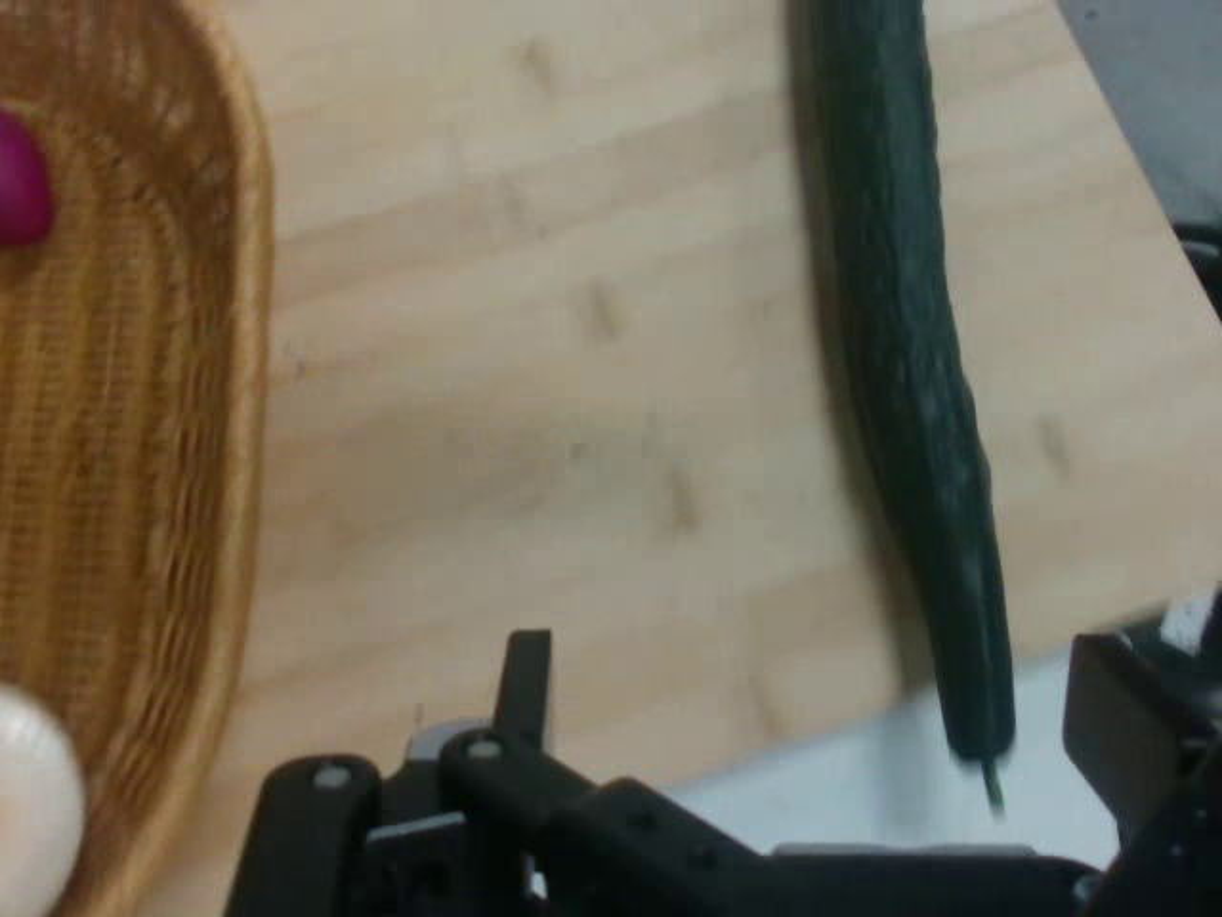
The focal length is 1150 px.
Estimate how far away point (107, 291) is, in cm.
39.2
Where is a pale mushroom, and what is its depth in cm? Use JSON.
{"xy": [37, 795], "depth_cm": 30.0}
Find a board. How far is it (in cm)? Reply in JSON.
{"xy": [573, 381], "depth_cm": 39.2}
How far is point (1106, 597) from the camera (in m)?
0.374
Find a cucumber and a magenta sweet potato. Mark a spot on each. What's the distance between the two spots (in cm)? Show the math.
Cucumber: at (919, 365), depth ≈ 36.2 cm
Magenta sweet potato: at (21, 184), depth ≈ 37.7 cm
Offset across the image ≈ 29.3 cm
Depth offset = 37.7 − 36.2 = 1.5 cm
Distance = √(offset across the image² + depth offset²) = √(29.3² + 1.5²) = 29.3 cm
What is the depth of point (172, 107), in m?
0.375
